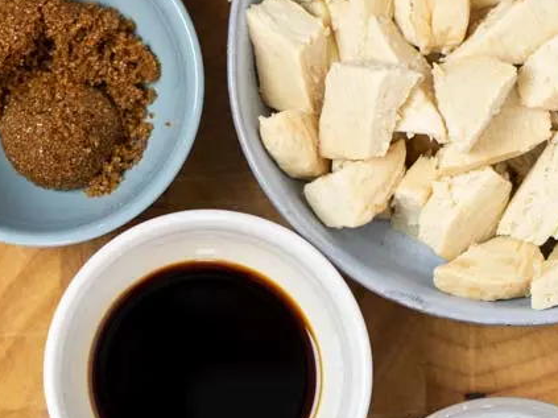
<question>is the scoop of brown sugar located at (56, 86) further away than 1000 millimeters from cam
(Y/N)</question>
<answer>N</answer>
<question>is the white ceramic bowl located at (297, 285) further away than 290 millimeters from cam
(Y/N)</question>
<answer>Y</answer>
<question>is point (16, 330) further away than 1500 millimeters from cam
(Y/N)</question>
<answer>N</answer>
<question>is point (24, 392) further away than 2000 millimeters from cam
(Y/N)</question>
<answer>N</answer>
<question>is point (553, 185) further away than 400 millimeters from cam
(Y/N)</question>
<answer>Y</answer>
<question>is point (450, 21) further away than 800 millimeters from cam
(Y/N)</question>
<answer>N</answer>
